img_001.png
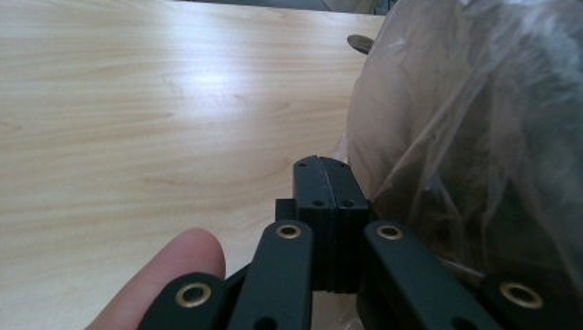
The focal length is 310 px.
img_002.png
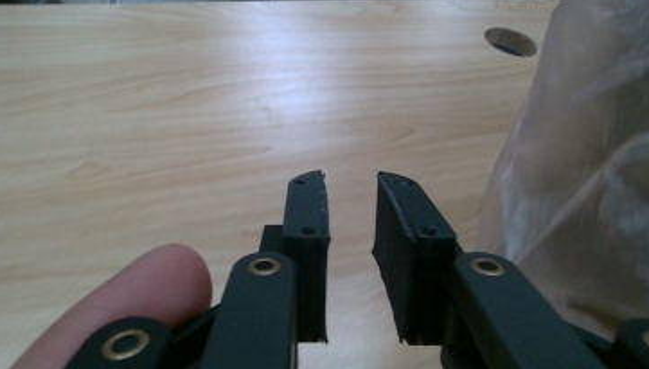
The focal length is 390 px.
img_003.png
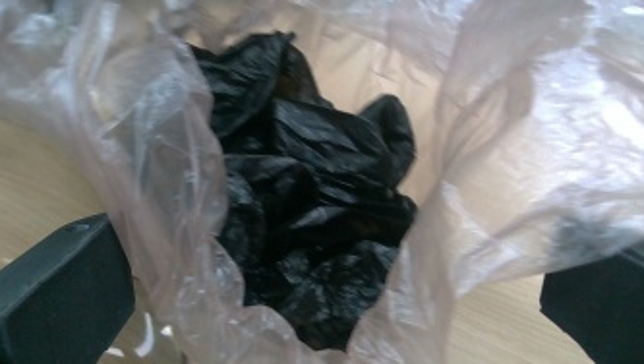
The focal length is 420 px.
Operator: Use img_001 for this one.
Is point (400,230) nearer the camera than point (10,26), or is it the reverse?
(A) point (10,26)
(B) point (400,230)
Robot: B
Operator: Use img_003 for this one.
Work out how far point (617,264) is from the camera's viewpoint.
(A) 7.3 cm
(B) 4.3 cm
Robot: A
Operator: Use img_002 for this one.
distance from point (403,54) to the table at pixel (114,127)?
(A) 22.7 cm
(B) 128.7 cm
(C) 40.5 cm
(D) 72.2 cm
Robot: A
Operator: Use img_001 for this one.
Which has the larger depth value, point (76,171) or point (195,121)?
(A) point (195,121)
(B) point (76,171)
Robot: A
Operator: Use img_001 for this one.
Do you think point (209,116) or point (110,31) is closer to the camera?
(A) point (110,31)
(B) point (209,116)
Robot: B
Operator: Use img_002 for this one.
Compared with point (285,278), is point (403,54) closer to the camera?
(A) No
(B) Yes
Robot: A
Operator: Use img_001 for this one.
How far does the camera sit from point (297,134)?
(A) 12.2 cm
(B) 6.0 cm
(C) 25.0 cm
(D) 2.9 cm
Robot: C
